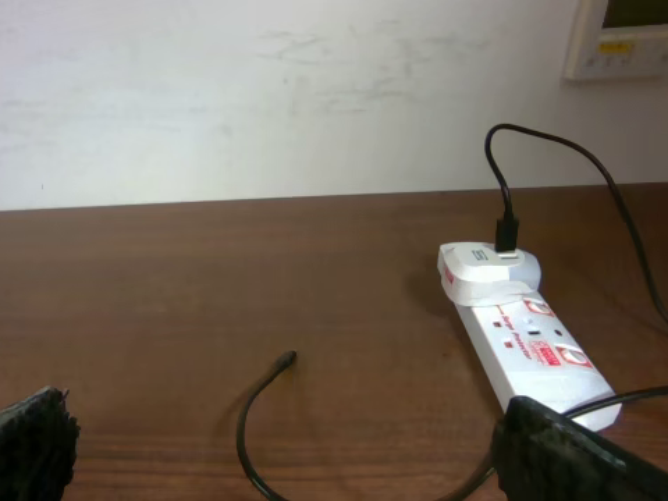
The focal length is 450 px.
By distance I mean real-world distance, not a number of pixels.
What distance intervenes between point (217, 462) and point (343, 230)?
1.049 ft

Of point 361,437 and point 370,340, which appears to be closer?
point 361,437

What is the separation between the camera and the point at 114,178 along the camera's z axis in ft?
1.936

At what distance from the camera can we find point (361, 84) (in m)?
0.559

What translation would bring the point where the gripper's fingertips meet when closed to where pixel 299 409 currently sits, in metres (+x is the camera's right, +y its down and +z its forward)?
(-0.014, 0.074, 0.214)

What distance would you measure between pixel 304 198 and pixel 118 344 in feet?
1.084

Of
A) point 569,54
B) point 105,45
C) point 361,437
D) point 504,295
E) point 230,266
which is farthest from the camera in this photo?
point 569,54

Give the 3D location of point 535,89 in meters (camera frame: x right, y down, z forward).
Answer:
(0.246, -0.199, 0.581)

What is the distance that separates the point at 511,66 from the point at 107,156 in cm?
52.3

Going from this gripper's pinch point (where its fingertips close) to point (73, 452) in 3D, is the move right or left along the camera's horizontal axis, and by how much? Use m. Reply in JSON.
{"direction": "left", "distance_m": 0.046}

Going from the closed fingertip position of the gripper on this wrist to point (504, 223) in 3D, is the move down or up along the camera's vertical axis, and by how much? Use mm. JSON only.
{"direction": "up", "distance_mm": 56}

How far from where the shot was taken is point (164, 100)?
546mm

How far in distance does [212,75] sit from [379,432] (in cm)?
44.7

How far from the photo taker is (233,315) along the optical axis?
0.398 meters

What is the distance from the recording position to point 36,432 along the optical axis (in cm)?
7.7

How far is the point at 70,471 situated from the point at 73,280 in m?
0.416

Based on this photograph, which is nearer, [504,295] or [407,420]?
[407,420]

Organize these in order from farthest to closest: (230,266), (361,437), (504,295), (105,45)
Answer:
(105,45) → (230,266) → (504,295) → (361,437)

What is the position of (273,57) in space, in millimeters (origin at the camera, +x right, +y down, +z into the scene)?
(-73, -231, 534)

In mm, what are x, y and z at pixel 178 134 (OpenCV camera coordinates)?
(-202, -151, 568)

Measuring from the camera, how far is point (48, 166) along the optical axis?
573mm

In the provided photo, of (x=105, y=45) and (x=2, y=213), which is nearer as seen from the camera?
(x=105, y=45)

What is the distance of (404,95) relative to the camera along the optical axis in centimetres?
57.0

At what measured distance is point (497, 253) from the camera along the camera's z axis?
14.71 inches

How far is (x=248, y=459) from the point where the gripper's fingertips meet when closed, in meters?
0.207

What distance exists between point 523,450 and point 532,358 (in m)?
0.251

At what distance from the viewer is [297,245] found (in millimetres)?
509
